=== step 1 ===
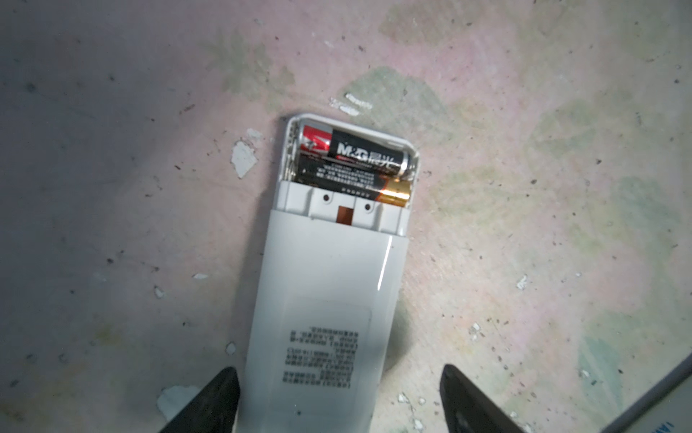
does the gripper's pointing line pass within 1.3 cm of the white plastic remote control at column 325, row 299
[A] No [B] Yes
A
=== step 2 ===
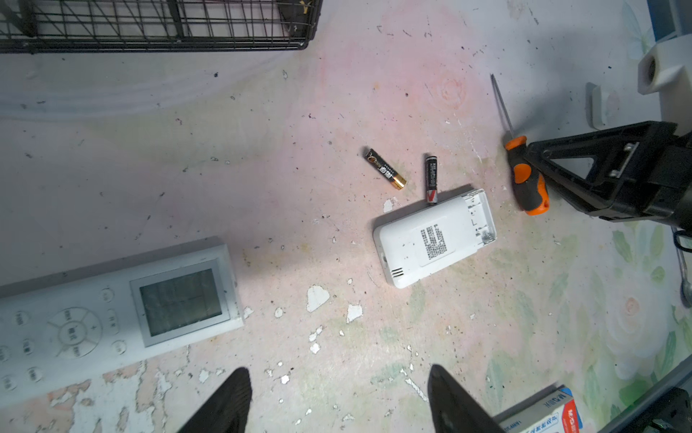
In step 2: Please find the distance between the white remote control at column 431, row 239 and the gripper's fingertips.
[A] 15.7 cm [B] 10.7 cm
A
